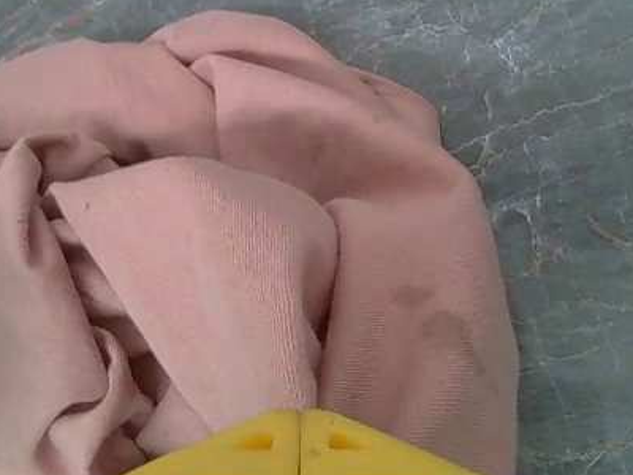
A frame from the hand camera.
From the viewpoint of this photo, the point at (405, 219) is 0.20 m away.
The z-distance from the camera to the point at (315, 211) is 0.19 m.
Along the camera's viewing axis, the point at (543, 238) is 0.23 m out.
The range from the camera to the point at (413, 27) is 0.27 m.
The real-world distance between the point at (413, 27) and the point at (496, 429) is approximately 0.18 m.
